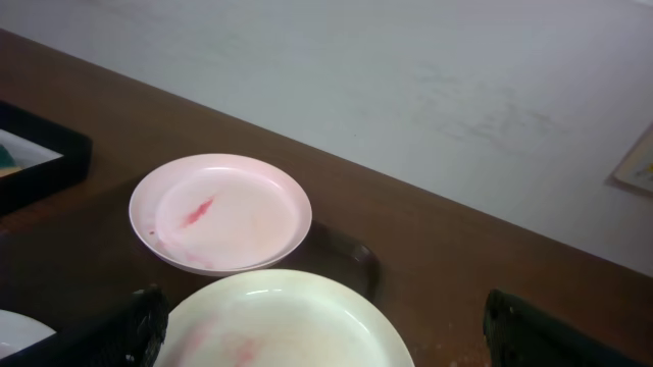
<question>I want to know how far the white wall seen at (408,82) is from the camera. (Unit: centimetres)</question>
<answer>55.2cm</answer>
<question>What's the camera depth reading for pixel (272,47) in centimetres?</question>
<answer>57.8cm</answer>
<question>Pixel (491,218) or pixel (33,279), which one's closer?</question>
<answer>pixel (33,279)</answer>
<question>Would you say pixel (265,109) is behind pixel (407,320), depth-wise, from the camera's view?</question>
<answer>yes</answer>
